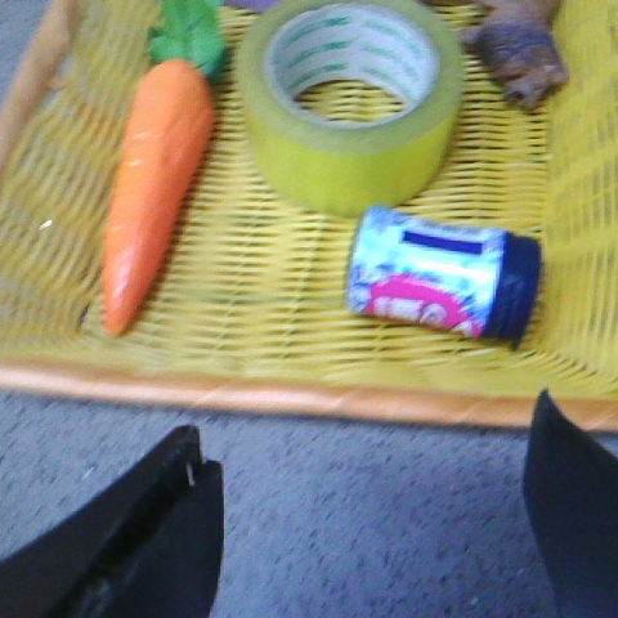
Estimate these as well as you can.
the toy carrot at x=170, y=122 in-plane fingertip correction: left: 0.096 metres, up: 0.040 metres
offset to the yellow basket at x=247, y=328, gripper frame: left: 0.056 metres, down: 0.049 metres, forward: 0.175 metres
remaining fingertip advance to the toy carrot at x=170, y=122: 0.224 metres
